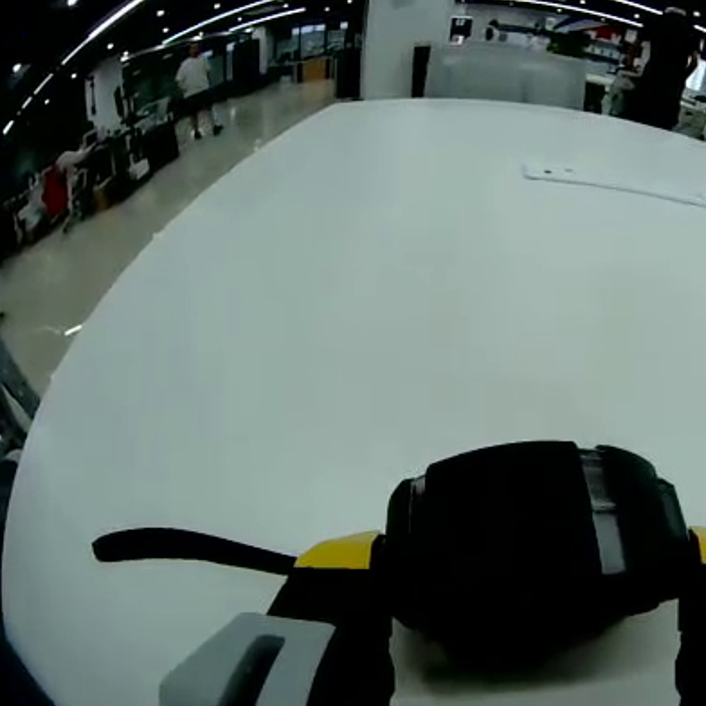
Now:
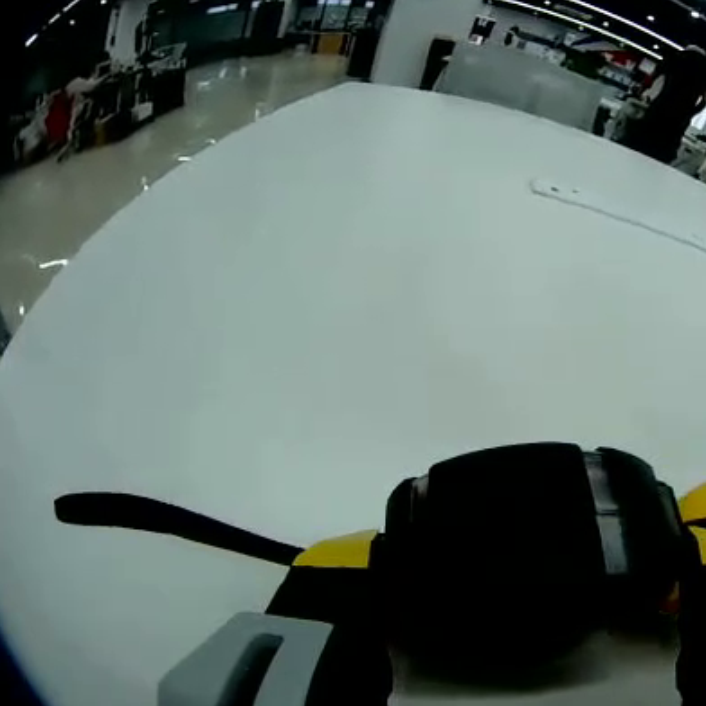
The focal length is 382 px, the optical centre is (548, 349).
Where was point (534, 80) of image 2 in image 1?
[519, 69]
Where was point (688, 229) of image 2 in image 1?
[696, 191]
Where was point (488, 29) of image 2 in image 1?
[468, 28]
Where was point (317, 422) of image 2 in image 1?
[334, 440]
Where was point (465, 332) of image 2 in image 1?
[472, 330]
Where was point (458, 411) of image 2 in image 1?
[470, 410]
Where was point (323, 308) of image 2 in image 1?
[329, 329]
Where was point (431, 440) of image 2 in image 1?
[445, 443]
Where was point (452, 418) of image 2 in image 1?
[465, 418]
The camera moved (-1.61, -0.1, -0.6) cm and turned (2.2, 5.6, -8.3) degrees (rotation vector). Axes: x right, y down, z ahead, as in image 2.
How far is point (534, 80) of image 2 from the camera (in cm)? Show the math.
Match in image 1: (519, 69)
Lens distortion: too large to triangulate
Estimated depth: about 92.7 cm
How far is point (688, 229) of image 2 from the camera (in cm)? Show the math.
Match in image 1: (696, 191)
Lens distortion: too large to triangulate
Estimated depth: about 55.2 cm
